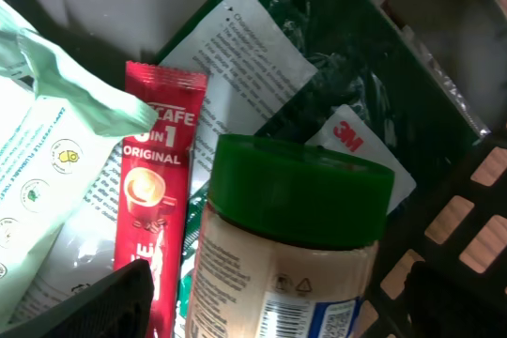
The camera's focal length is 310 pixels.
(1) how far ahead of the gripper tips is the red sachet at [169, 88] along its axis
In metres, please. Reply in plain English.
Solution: Moving straight along its axis, the tool tip reaches the level of the red sachet at [169, 88] after 0.054 metres.
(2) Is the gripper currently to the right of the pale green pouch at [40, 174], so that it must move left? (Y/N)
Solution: Y
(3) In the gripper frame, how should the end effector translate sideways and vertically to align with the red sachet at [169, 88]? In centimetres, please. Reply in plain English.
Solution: The sideways and vertical offset from the gripper's axis to the red sachet at [169, 88] is 4.3 centimetres to the left and 4.7 centimetres up.
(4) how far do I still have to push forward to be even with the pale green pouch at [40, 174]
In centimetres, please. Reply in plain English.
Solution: Counting only the direction the gripper points, the pale green pouch at [40, 174] is ahead of the jaw tips by 3.0 centimetres.
